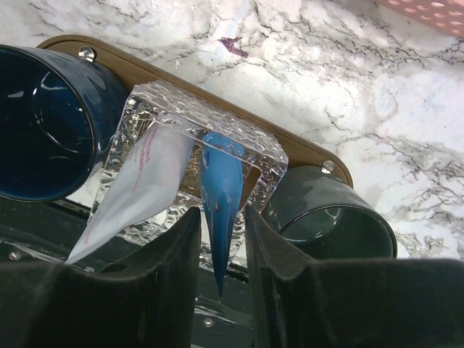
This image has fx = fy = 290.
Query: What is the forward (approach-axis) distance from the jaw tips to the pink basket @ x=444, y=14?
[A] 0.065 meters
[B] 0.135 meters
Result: B
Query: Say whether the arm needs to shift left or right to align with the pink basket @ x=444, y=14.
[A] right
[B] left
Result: A
